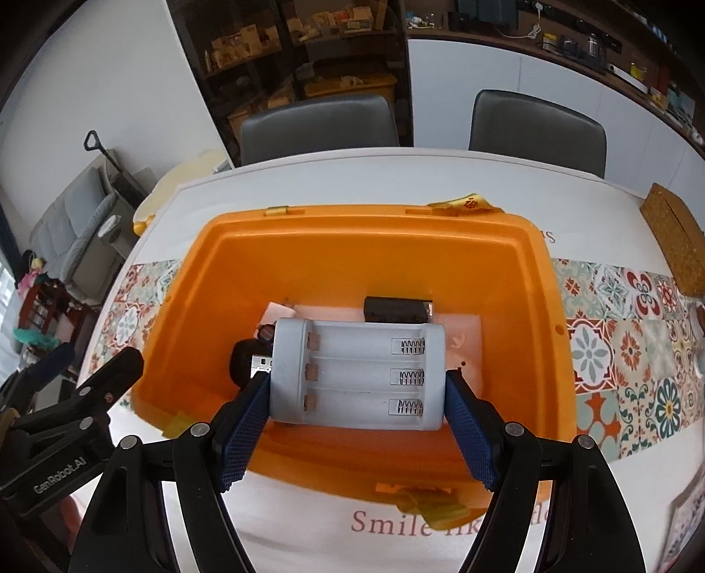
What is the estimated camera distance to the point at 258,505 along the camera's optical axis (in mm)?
218

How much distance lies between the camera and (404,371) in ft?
0.364

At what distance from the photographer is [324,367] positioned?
113 millimetres

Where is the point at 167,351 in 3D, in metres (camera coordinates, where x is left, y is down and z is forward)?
(0.150, 0.038, 0.176)

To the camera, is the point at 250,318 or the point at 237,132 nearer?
the point at 250,318

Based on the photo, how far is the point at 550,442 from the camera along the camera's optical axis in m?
0.066

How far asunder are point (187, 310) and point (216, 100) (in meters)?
1.203

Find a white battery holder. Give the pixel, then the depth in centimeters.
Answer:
(357,375), 11.2 centimeters

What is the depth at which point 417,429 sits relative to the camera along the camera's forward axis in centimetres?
10.3

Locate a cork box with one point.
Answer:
[674,238]

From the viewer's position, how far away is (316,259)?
24.1 centimetres

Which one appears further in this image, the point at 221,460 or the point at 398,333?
the point at 398,333

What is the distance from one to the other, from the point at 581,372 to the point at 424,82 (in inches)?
36.54

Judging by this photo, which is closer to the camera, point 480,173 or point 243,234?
point 243,234

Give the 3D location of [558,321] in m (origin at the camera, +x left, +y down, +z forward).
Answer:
(-0.123, 0.011, 0.132)

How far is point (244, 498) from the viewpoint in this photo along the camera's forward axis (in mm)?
223

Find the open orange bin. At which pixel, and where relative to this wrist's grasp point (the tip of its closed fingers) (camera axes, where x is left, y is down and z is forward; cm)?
(353, 221), offset (0.4, -10.0, 7.4)

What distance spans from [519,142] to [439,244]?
1.647 feet

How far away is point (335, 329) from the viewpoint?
0.118m

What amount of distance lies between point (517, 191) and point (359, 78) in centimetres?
91.9
